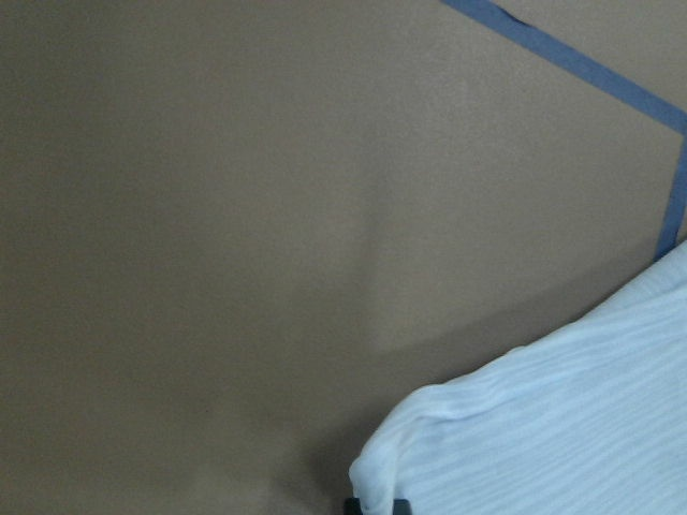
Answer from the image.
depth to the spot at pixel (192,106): 17.9 centimetres.
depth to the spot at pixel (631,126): 22.8 centimetres.
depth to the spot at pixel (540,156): 21.5 centimetres.
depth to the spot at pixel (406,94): 19.9 centimetres.
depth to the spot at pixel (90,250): 16.8 centimetres.
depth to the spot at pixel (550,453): 19.9 centimetres.
